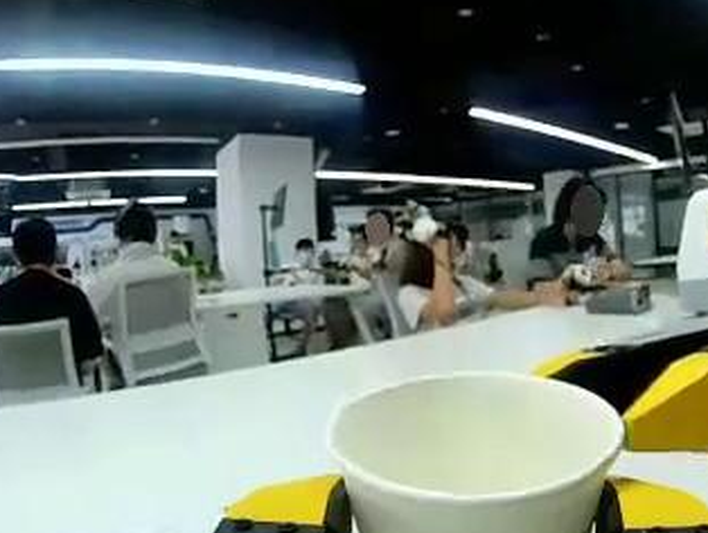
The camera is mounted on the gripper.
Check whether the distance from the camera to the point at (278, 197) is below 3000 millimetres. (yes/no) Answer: No.
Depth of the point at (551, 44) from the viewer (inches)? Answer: 131.7 inches.
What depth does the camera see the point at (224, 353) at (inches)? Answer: 107.3 inches.
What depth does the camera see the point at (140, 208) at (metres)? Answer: 2.246 metres.
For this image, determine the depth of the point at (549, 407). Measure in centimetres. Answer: 11.6 centimetres.
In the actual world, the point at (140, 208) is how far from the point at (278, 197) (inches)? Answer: 85.8 inches.
